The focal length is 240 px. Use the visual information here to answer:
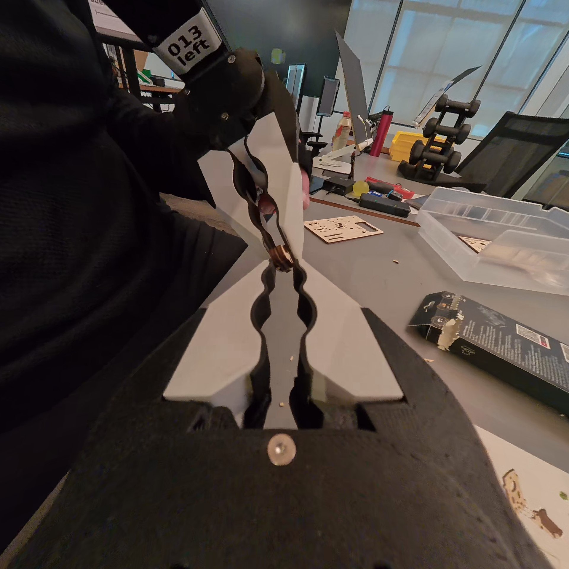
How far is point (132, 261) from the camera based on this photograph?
0.20 meters

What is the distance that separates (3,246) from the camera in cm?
12.5

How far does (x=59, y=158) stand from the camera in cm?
16.9

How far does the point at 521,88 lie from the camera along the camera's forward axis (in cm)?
365.1

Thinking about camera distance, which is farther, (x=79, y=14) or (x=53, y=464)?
(x=79, y=14)

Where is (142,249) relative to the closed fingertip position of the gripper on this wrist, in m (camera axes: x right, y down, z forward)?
(-0.133, -0.018, 0.069)

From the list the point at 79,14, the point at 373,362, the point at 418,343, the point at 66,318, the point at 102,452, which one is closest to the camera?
the point at 102,452

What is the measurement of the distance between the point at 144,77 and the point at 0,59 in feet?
9.40

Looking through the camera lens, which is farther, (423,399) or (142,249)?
(142,249)

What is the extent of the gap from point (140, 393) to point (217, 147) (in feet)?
0.56

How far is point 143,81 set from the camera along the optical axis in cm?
215.2

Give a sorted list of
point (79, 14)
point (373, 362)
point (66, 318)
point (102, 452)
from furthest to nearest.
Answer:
point (79, 14), point (66, 318), point (373, 362), point (102, 452)

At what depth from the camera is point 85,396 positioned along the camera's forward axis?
0.18 meters

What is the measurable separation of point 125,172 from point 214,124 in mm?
123

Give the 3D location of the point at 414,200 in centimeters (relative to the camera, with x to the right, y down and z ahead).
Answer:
(39.0, -25.2, 71.5)

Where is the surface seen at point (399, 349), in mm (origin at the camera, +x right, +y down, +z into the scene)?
(37, 21, 77)

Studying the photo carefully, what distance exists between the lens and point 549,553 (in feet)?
0.43

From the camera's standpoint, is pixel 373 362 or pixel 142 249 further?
pixel 142 249

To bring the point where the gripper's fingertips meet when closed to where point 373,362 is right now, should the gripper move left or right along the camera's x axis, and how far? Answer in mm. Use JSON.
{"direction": "right", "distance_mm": 27}

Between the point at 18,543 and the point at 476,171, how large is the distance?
1.98 metres

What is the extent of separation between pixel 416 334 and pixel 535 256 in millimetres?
262

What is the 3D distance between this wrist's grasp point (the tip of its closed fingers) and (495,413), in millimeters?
251

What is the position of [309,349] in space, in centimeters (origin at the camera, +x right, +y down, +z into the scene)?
(0.8, 2.1, 7.7)

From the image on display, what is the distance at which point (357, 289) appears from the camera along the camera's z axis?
1.134ft

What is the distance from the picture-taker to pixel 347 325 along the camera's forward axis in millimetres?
86

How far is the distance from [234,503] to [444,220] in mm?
658

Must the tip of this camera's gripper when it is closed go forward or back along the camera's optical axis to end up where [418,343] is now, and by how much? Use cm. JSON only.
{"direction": "forward", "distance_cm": 12.9}
